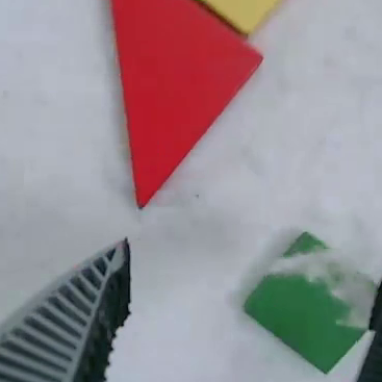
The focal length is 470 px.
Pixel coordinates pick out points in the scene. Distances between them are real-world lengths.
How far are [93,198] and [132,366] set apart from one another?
6.4 centimetres

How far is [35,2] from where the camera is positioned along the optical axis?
166 millimetres

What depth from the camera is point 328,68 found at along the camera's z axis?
0.524 feet

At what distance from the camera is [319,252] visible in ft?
0.542

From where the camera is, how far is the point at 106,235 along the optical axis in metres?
0.171

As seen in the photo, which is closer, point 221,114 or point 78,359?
point 78,359

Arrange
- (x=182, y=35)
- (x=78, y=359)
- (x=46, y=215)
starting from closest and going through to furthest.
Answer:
1. (x=78, y=359)
2. (x=182, y=35)
3. (x=46, y=215)

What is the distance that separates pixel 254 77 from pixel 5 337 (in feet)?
0.376

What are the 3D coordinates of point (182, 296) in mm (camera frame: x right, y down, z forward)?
(-3, 38, 171)

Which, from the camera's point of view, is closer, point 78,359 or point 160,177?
point 78,359

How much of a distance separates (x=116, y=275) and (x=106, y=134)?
2.80 inches

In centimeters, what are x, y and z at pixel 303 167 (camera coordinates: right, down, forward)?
(3.8, -0.8, 16.3)

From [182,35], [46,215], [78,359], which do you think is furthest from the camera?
[46,215]

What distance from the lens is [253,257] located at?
6.59 inches

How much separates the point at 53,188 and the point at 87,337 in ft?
0.300

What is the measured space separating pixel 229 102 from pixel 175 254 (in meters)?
0.057

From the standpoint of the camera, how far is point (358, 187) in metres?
0.163

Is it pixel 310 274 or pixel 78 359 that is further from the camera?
pixel 310 274

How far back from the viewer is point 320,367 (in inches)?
6.23

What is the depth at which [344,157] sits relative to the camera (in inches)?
6.38

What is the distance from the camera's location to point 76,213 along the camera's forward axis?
17.1 cm

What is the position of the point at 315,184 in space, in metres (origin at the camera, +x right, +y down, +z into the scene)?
(0.042, -0.002, 0.164)

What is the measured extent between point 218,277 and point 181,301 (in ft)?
0.052
